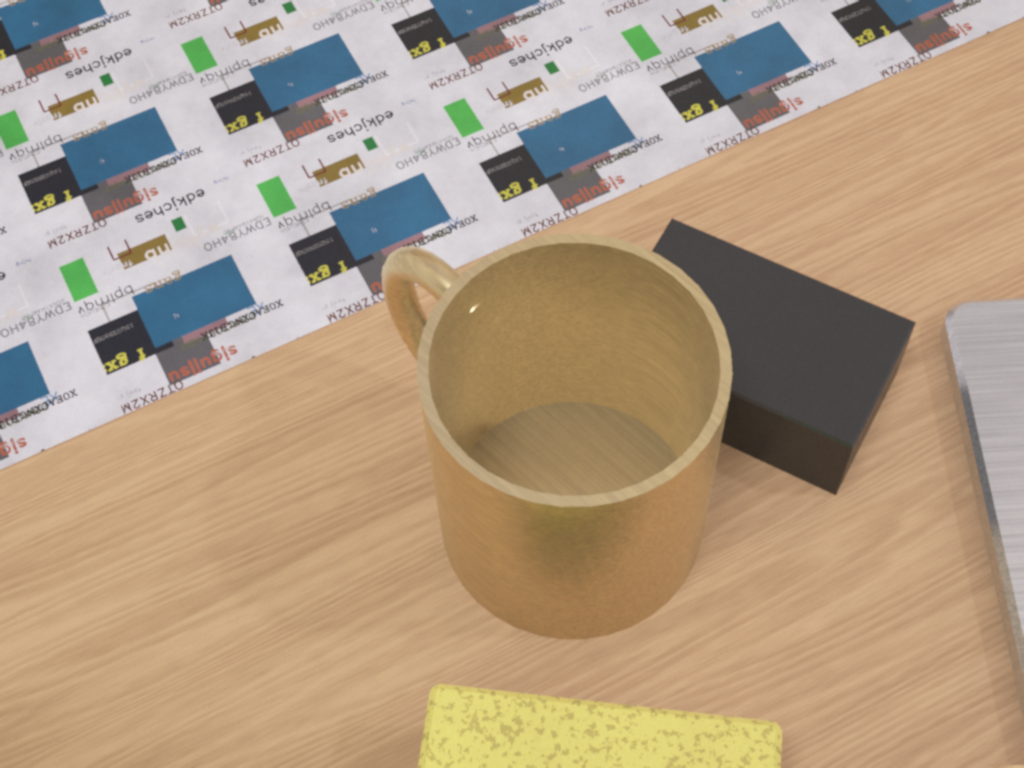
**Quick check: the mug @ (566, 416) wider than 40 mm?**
Yes.

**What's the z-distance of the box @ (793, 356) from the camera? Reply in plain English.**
477 mm from the camera.

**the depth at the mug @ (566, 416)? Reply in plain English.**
Close to 502 mm.

